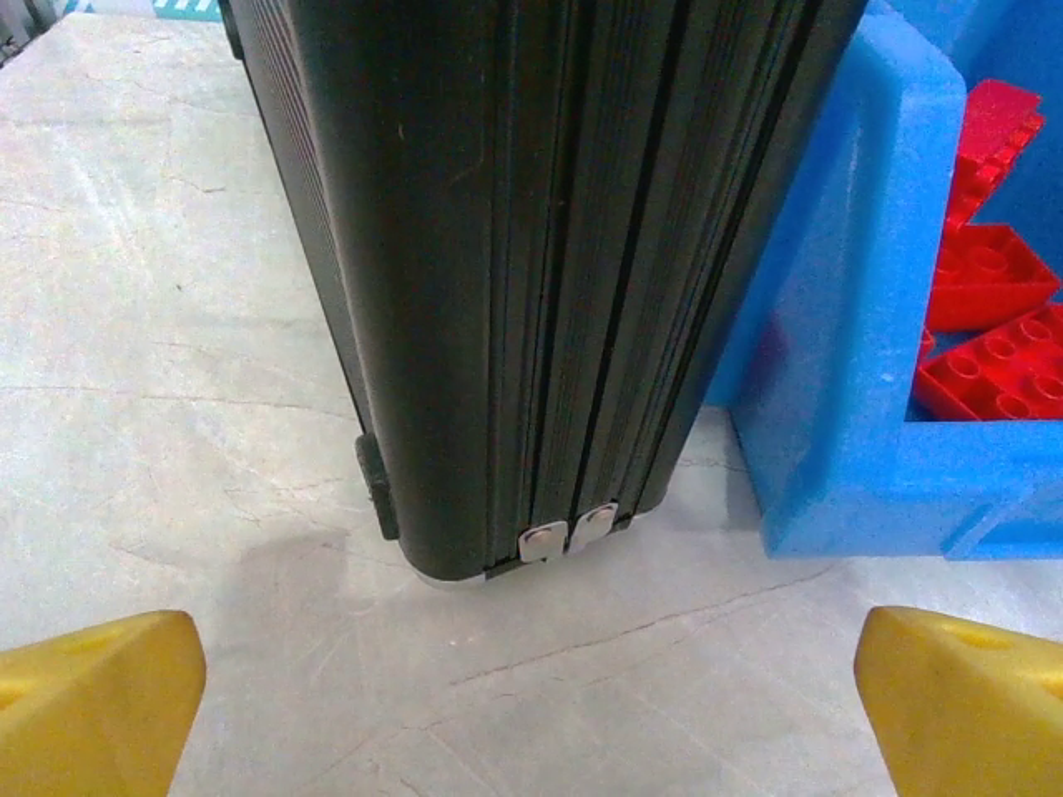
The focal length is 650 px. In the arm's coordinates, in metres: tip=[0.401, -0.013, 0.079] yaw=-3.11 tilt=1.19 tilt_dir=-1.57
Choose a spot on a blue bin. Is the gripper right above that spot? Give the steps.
Blue bin: at (857, 477)
Spot straight below the gripper: (507, 755)
Gap right in the picture: about 0.063 m
Gap up in the picture: about 0.034 m
Picture right, in the arm's axes = (cos(yaw), sin(yaw)) = (cos(-3.11), sin(-3.11)) = (-1.000, -0.032)
Picture up, in the arm's axes = (-sin(yaw), cos(yaw)) = (0.032, -1.000)
Move = gap right * picture right + gap up * picture up = 0.063 * (-1.000, -0.032) + 0.034 * (0.032, -1.000) = (-0.062, -0.036) m
Goal = tip + move = (0.401, -0.013) + (-0.062, -0.036) = (0.339, -0.049) m
Length of the move = sqrt((-0.062)^2 + (-0.036)^2) = 0.072 m
Lined up (within 0.02 m)? 0.072 >= 0.02, so no
